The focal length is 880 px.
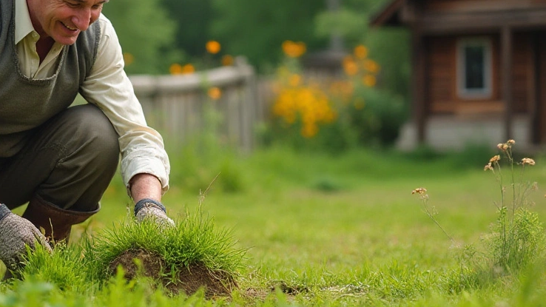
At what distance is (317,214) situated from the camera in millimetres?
7481

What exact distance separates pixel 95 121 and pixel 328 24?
2002 cm

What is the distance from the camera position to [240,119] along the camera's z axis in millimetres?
13375

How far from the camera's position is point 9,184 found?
3942 mm

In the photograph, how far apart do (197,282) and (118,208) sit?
406 centimetres

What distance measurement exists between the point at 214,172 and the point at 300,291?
18.5 ft

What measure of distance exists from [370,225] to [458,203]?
2686mm

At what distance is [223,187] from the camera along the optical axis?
9.26m

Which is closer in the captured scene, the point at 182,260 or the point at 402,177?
the point at 182,260

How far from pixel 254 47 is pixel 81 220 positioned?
120 feet

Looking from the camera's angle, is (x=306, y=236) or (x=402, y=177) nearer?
(x=306, y=236)

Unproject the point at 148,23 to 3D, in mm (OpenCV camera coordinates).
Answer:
(-4306, -4500, 30016)

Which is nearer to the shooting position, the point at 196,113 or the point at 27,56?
the point at 27,56

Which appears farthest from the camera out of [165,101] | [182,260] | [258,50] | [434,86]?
[258,50]

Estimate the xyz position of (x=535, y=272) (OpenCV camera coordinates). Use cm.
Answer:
(77, 35, 265)

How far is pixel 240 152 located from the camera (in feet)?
41.0

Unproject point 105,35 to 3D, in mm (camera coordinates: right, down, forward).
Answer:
(-762, -538, 3941)

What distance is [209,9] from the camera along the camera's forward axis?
155 feet

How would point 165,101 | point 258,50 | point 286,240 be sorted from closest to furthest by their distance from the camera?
1. point 286,240
2. point 165,101
3. point 258,50

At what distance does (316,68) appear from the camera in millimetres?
21565

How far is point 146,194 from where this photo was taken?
11.9 feet

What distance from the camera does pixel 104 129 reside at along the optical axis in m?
3.87

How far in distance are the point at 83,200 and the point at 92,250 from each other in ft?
2.09
